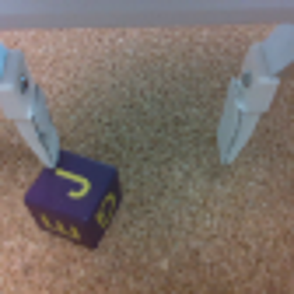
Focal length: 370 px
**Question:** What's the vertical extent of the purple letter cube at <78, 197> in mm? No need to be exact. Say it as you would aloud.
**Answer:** Thirty-five millimetres

